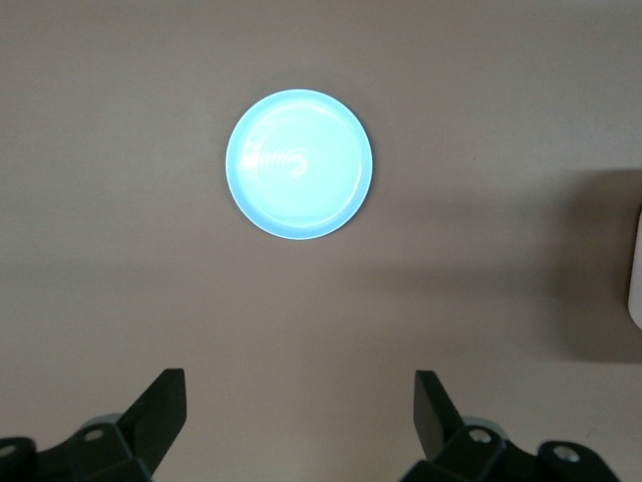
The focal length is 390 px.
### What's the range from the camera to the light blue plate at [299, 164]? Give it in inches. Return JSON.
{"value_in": 19.7}

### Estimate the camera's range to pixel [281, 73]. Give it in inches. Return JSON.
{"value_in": 19.2}

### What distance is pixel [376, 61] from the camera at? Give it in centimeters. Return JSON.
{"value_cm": 47.9}

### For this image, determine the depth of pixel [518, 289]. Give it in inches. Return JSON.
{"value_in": 20.4}

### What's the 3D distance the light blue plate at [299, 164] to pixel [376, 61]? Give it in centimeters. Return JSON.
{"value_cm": 15.8}

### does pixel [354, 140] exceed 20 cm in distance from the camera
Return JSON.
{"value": true}

